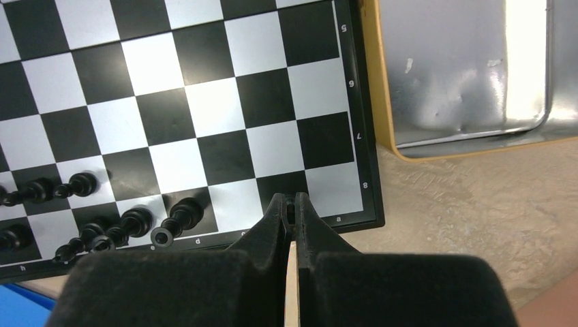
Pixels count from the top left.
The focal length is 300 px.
Camera-to-pixel column 26, row 50 range?
A. 0.114 meters
B. 0.271 meters
C. 0.176 meters
D. 0.074 meters
=> C. 0.176 meters
From this vantage point, how far off is pixel column 473, row 193?
A. 0.204 meters
B. 0.563 meters
C. 0.123 meters
D. 0.339 meters
=> A. 0.204 meters
Depth reading at pixel column 146, row 154?
A. 0.186 meters
B. 0.119 meters
=> A. 0.186 meters
depth of pixel column 71, row 118
A. 0.270 meters
B. 0.183 meters
=> B. 0.183 meters
Which is nearer to the camera, would you say: pixel column 298, row 15 or pixel column 525, row 292?
A. pixel column 298, row 15
B. pixel column 525, row 292
=> A. pixel column 298, row 15
Camera-to-pixel column 161, row 159 range?
A. 0.187 meters
B. 0.045 meters
C. 0.022 meters
D. 0.091 meters
=> A. 0.187 meters
